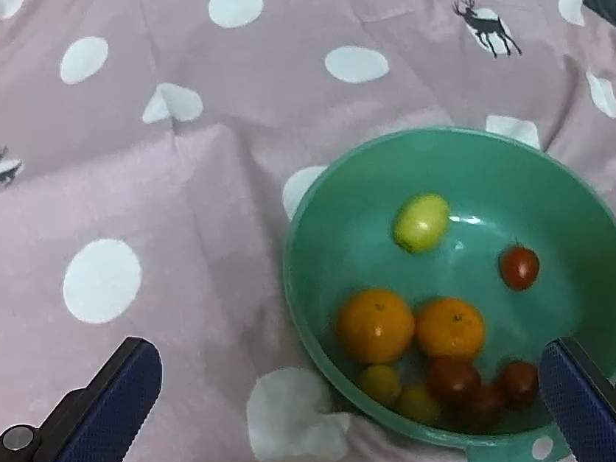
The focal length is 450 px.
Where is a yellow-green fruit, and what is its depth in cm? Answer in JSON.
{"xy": [420, 222], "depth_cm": 30.8}
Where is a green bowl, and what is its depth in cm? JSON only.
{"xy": [598, 222], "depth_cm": 26.4}
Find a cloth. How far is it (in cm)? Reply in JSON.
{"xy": [210, 36], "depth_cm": 49.7}
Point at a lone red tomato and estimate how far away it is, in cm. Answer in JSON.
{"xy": [517, 268], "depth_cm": 30.0}
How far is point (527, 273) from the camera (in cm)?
29.7
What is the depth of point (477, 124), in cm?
42.3
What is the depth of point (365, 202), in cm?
30.7
